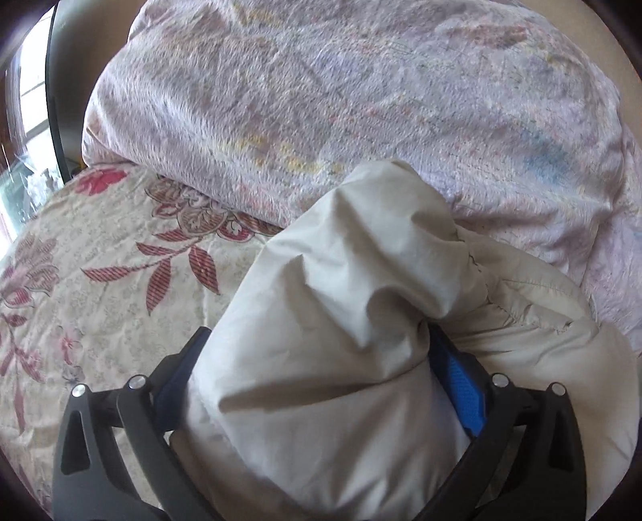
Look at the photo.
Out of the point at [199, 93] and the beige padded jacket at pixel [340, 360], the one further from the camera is the point at [199, 93].
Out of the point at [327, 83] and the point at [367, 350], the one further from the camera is the point at [327, 83].
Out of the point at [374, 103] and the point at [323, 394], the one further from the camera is the point at [374, 103].
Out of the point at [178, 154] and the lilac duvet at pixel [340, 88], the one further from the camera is the point at [178, 154].
